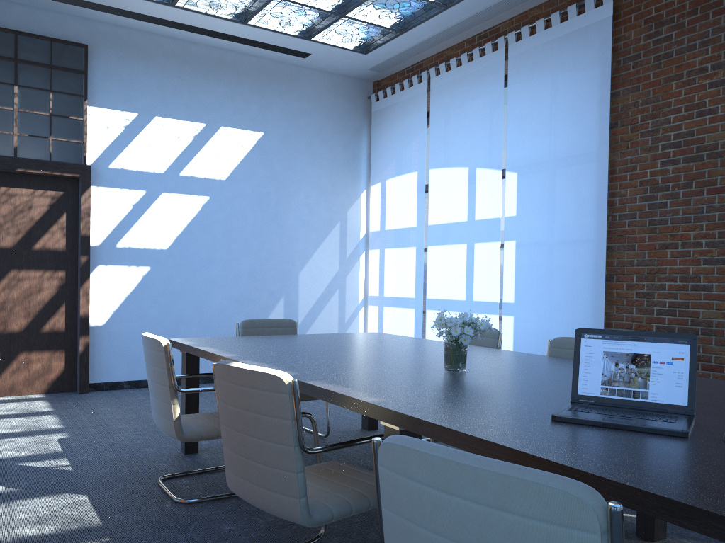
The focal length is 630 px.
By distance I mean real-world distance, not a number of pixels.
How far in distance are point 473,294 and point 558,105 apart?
2.09 metres

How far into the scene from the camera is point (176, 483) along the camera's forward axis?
375cm

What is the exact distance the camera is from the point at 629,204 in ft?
17.4

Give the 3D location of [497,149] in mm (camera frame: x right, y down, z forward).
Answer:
(1391, -1264, 6544)

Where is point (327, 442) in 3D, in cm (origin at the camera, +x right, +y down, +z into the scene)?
(-27, 132, 479)

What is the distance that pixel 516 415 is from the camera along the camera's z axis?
2059 millimetres

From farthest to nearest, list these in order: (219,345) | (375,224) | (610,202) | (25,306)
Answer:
(375,224)
(25,306)
(610,202)
(219,345)

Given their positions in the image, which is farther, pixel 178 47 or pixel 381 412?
pixel 178 47

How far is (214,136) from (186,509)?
5.16 meters

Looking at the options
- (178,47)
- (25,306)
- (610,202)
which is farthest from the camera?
(178,47)

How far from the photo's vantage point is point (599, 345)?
2.20 meters

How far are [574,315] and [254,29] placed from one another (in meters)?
4.55

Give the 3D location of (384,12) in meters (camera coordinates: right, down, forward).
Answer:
(0.22, -2.65, 6.55)

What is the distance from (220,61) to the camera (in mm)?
7585

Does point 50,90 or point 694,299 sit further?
point 50,90

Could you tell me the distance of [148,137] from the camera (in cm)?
713

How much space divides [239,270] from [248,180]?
3.65ft

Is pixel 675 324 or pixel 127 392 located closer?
pixel 675 324

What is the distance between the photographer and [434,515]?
1.20m

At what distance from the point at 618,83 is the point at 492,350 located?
2.82 m

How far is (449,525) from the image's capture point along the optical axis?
118 centimetres

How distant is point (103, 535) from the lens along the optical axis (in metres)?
2.97

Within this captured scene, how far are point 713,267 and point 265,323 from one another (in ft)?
11.4
